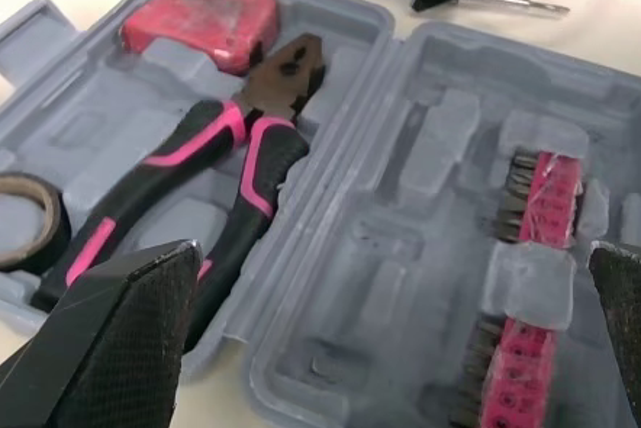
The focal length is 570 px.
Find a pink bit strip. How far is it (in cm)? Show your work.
Location: (89, 253)
Opposite edges: (67, 285), (111, 220)
Apparent size = √((111 − 67)² + (285 − 220)²) = 78 px
True size ≈ 2.5 cm
Depth = focal length × true size / apparent size = 570 × 2.5 / 78 = 18.3 cm
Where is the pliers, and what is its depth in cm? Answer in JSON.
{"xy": [260, 115], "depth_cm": 23.1}
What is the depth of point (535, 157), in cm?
22.6
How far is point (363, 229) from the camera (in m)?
0.203
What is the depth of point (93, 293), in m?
0.073
